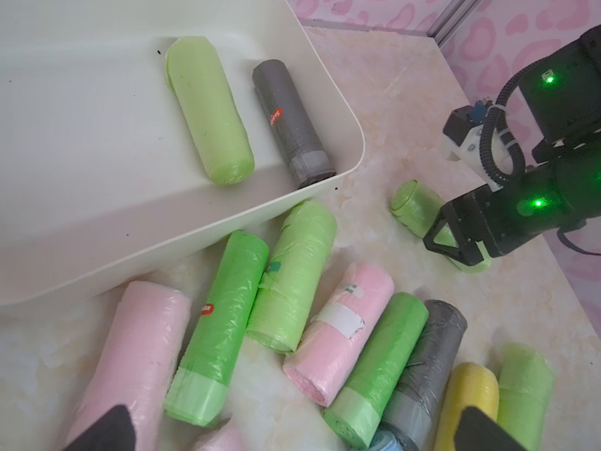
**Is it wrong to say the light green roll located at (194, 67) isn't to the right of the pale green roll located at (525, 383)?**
no

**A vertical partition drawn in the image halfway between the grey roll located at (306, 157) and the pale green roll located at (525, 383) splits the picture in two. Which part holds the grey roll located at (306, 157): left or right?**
left

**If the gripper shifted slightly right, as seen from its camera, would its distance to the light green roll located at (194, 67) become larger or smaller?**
larger

